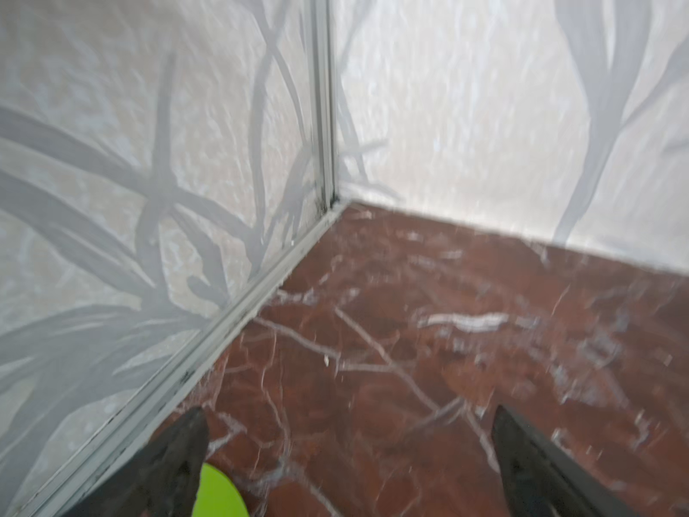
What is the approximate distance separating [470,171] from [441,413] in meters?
0.342

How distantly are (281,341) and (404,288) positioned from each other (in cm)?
15.3

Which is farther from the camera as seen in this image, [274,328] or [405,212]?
[405,212]

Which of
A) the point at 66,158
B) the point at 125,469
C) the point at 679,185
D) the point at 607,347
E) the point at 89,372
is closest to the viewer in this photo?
the point at 125,469

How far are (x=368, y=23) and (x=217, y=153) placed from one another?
0.272 meters

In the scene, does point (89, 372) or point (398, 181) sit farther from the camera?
point (398, 181)

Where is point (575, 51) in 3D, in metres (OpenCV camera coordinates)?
(0.267, -0.224, 0.329)

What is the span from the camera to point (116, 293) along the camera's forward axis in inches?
10.67

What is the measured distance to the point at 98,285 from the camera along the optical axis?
0.256 m

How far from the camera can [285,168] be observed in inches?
17.72

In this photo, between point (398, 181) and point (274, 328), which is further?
point (398, 181)

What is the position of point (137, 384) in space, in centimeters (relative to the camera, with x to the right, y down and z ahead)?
(-21.6, 12.2, 30.7)

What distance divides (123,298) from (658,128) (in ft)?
1.992

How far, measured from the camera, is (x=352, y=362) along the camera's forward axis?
277 millimetres

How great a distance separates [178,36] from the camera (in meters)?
0.266

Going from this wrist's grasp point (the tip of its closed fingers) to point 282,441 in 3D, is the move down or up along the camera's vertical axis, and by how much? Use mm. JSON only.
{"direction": "down", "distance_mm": 83}

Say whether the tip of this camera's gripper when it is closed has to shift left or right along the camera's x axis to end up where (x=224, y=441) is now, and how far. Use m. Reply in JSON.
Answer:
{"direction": "left", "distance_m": 0.094}

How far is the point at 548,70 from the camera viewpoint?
348 millimetres

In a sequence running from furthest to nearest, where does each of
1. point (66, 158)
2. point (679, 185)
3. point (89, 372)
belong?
point (679, 185) > point (89, 372) > point (66, 158)

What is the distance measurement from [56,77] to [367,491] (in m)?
0.342

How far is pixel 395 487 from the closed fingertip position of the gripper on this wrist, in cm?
15.2

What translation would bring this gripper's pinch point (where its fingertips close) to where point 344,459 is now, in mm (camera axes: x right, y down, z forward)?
(-1, 90, 123)

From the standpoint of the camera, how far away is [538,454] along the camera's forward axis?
71 millimetres

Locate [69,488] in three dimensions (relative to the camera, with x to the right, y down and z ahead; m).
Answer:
(-0.230, 0.180, 0.248)

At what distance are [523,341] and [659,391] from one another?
0.356 ft

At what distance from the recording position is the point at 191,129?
0.299m

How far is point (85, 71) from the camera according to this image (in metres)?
0.214
